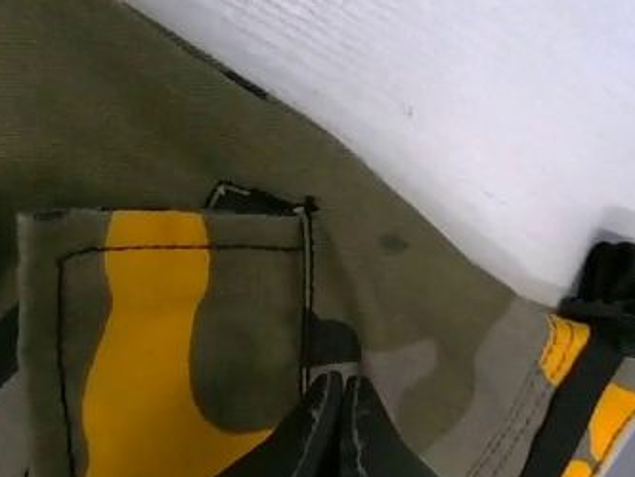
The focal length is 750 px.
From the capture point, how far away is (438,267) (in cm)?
16.3

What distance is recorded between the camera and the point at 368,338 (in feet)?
0.53

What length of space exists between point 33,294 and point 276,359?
0.05 m

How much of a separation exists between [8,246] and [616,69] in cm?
13.4

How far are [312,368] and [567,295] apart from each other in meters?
0.07

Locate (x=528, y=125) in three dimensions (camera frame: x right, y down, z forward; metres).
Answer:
(0.048, -0.025, 0.169)

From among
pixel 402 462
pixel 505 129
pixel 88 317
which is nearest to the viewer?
pixel 402 462

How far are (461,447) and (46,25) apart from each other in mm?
124

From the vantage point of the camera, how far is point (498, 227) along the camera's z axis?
0.18 metres

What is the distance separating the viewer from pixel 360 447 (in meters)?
0.10

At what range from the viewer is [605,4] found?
0.16m

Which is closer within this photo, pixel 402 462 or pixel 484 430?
pixel 402 462

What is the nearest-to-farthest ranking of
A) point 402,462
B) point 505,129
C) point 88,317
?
point 402,462
point 88,317
point 505,129

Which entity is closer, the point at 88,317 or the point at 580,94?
the point at 88,317

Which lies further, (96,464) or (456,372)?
(456,372)

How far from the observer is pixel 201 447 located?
5.79 inches

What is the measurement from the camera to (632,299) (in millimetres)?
175

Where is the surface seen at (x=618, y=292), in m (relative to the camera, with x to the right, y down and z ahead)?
(0.072, 0.013, 0.175)

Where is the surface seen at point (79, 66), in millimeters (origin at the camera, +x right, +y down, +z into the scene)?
(-42, -30, 141)

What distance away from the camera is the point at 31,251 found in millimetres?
133

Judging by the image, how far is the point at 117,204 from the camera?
14.9 cm

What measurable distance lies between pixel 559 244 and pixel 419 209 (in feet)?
0.13

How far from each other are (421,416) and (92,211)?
84 mm
